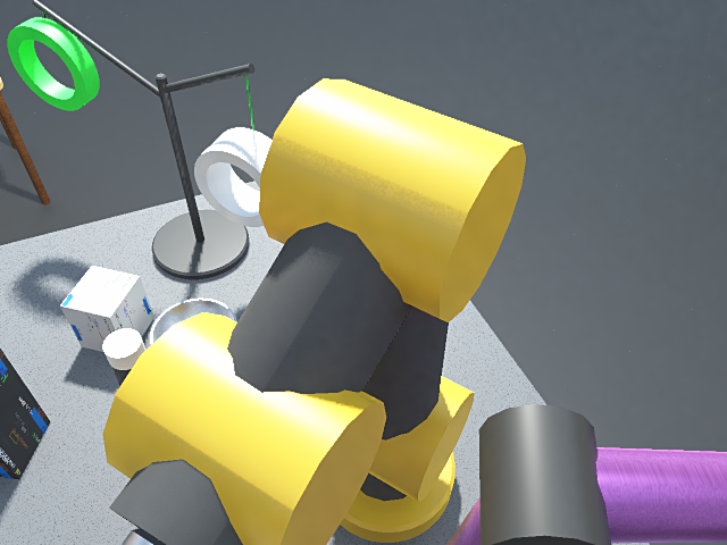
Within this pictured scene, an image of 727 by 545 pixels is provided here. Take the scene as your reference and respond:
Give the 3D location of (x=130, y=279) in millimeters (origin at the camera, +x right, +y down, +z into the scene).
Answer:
(-281, 9, 776)

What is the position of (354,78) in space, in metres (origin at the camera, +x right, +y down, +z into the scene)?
(-0.037, -0.864, 2.833)

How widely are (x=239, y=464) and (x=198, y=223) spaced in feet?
2.034

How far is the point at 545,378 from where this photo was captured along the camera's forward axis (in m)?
1.759

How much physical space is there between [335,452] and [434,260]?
0.110m

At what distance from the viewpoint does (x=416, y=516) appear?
62.7cm

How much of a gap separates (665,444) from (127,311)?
4.665 ft

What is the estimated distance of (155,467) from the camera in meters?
0.334

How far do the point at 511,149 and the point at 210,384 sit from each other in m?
0.202

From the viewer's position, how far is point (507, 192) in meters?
0.364

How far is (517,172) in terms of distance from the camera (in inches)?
14.40

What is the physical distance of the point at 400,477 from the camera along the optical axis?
0.545m

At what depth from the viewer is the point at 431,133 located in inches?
13.18

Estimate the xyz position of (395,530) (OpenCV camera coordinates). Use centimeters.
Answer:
(3.2, 25.3, 62.0)

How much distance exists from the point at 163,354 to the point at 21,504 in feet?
1.464

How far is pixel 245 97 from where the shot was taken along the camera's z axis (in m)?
2.715

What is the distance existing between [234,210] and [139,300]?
0.165 metres

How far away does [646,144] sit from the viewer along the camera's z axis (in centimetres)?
252.9
